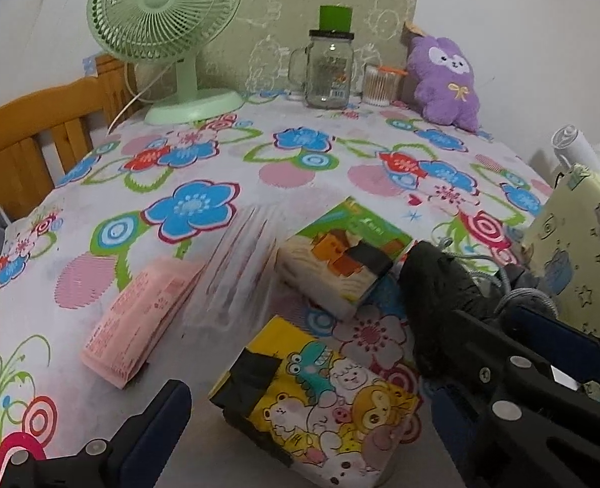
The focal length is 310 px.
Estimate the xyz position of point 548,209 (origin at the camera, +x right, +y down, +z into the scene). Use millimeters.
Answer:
(184, -35, 177)

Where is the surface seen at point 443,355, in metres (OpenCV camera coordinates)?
(0.069, 0.051, 0.130)

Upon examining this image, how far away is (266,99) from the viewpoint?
0.532 meters

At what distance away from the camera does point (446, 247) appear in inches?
8.60

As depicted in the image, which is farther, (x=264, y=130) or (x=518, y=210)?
(x=264, y=130)

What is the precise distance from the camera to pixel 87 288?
176mm

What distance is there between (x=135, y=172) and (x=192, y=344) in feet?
0.790

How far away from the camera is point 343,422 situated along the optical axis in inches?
3.94

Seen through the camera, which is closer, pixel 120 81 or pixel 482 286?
pixel 482 286

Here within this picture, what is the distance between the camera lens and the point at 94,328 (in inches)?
6.01

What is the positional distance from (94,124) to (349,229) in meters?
0.670

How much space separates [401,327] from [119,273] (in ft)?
0.611

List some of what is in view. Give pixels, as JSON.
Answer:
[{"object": "black band", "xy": [370, 258]}]

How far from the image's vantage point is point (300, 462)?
0.089m

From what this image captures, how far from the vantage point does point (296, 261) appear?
0.532 feet

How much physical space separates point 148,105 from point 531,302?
0.696 metres

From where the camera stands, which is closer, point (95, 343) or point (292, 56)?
point (95, 343)

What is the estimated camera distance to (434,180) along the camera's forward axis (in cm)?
30.3
